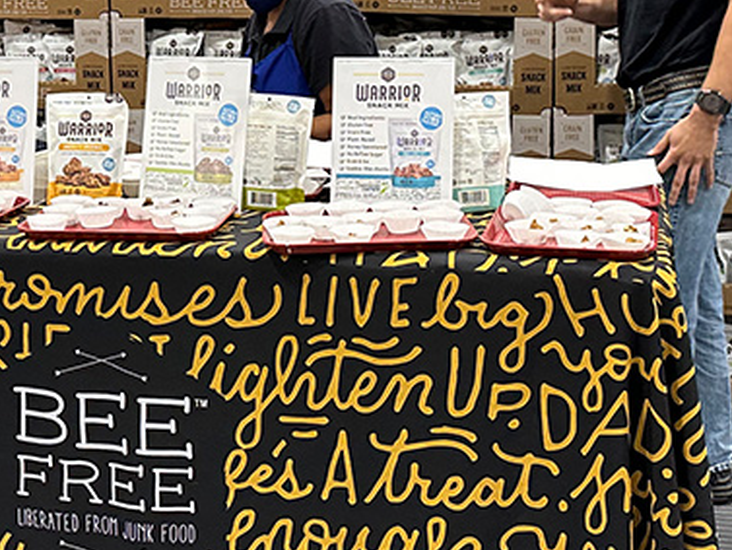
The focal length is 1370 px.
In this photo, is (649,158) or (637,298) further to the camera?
(649,158)

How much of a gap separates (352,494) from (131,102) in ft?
10.0

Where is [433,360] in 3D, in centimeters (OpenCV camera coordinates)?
(11, 14, 237)

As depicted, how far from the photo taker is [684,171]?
3333mm

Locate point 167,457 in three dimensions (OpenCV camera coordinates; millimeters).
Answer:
(-363, 333, 2508)

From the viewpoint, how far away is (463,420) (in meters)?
2.39

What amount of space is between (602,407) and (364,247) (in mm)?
476

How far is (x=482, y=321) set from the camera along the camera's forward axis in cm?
234

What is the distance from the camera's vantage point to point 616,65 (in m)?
4.49

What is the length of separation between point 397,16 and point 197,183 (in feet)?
7.62

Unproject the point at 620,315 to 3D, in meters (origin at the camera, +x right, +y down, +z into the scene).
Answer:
(0.42, 0.06, 2.29)

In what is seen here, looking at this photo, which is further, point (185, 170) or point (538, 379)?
point (185, 170)

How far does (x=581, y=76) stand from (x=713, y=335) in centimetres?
114

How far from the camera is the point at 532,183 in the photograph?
286 cm

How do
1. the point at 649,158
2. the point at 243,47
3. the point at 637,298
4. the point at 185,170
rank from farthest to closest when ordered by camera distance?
the point at 243,47
the point at 649,158
the point at 185,170
the point at 637,298

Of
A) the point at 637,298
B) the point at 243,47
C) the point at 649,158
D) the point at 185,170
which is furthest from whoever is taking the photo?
the point at 243,47

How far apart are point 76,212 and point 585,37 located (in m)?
2.36

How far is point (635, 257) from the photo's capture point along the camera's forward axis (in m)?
2.30

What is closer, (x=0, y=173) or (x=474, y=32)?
(x=0, y=173)

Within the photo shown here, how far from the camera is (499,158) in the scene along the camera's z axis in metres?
2.79

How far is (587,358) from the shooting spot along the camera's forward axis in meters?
2.31

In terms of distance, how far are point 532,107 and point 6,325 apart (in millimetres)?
2485

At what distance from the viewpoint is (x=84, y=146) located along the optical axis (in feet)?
9.37
